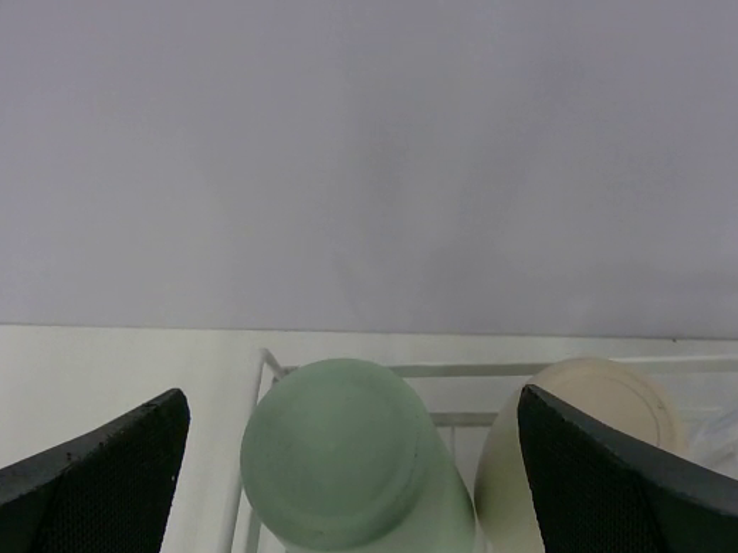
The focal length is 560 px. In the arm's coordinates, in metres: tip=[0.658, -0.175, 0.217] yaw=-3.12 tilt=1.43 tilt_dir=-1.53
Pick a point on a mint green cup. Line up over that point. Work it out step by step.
Mint green cup: at (351, 477)
Spot straight below the gripper: (360, 430)
Gap right in the picture ~ -0.002 m
Gap up in the picture ~ -0.014 m
Picture right, in the arm's axes = (cos(yaw), sin(yaw)) = (cos(-3.12), sin(-3.12)) = (-1.000, -0.022)
Picture up, in the arm's axes = (-sin(yaw), cos(yaw)) = (0.022, -1.000)
Move = gap right * picture right + gap up * picture up = -0.002 * (-1.000, -0.022) + (-0.014) * (0.022, -1.000) = (0.002, 0.014) m
Target = tip + move = (0.658, -0.175) + (0.002, 0.014) = (0.660, -0.161) m
Length of the move = sqrt(0.002**2 + 0.014**2) = 0.014 m
Already lined up (within 0.02 m)? 0.014 < 0.02, so yes
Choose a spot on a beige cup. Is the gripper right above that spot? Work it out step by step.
Beige cup: at (606, 390)
Spot straight below the gripper: (360, 430)
Gap right in the picture ~ 0.080 m
Gap up in the picture ~ 0.017 m
Picture right, in the arm's axes = (cos(yaw), sin(yaw)) = (cos(-3.12), sin(-3.12)) = (-1.000, -0.022)
Picture up, in the arm's axes = (-sin(yaw), cos(yaw)) = (0.022, -1.000)
Move = gap right * picture right + gap up * picture up = 0.080 * (-1.000, -0.022) + 0.017 * (0.022, -1.000) = (-0.080, -0.019) m
Target = tip + move = (0.658, -0.175) + (-0.080, -0.019) = (0.578, -0.194) m
Length of the move = sqrt((-0.080)**2 + (-0.019)**2) = 0.082 m
Lined up (within 0.02 m)? 0.082 >= 0.02, so no
